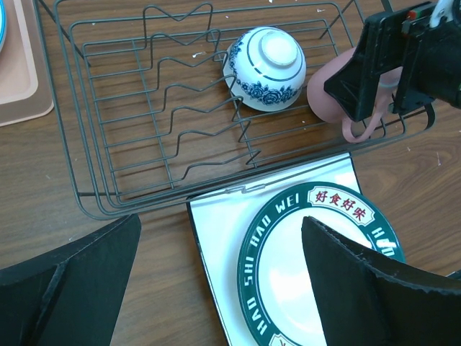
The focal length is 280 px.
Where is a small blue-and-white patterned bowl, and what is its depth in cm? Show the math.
Location: (266, 60)
Endpoints: (255, 108), (275, 27)
Apparent size = √((275 − 255)² + (108 − 27)²) = 83 px
Actual size ≈ 10.2 cm
Distance = focal length × actual size ÷ apparent size = 280 × 10.2 ÷ 83 = 34.4 cm
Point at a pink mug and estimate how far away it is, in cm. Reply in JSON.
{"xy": [324, 106], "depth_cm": 38.3}
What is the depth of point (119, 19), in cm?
34.1
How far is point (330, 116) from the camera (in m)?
0.390
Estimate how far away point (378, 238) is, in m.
0.329
